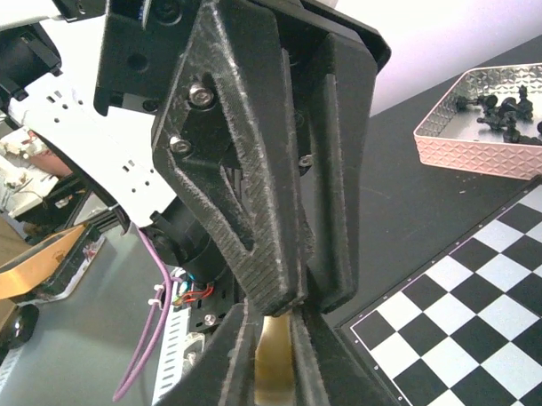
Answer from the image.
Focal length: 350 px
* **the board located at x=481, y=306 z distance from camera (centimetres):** 31.2
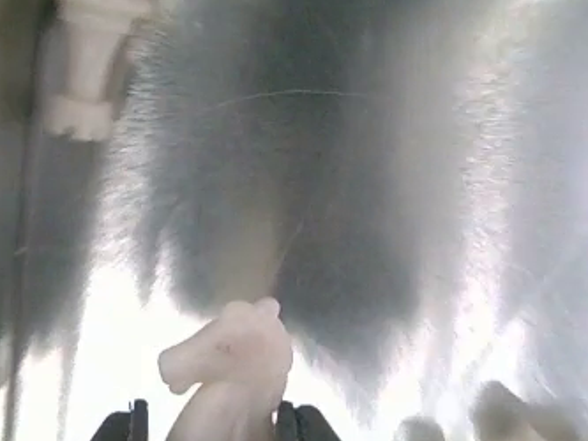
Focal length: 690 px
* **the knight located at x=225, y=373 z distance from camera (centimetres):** 9.6
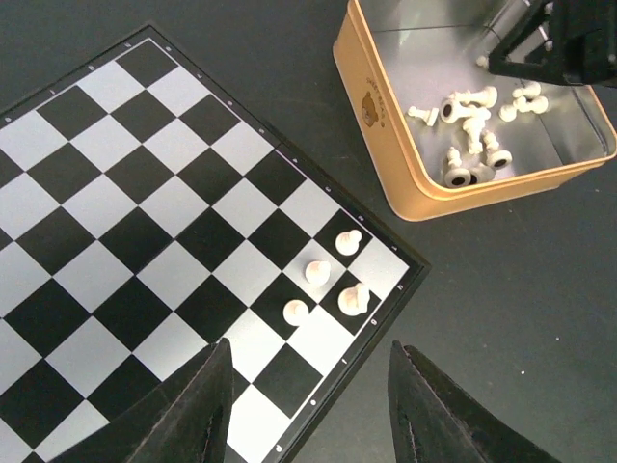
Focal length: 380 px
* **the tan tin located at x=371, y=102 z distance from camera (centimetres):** 28.8
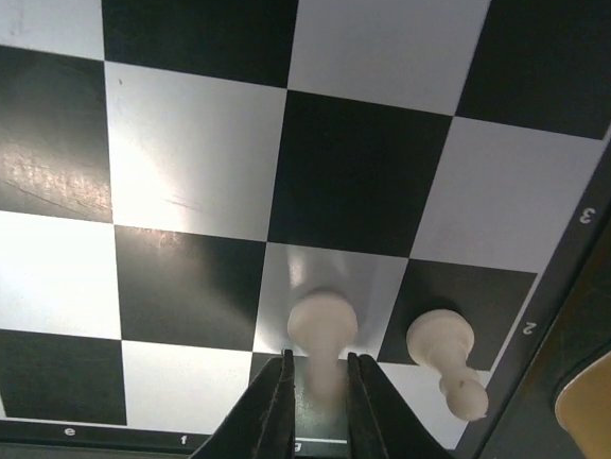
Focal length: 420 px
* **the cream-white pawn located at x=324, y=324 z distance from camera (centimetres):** 9.0
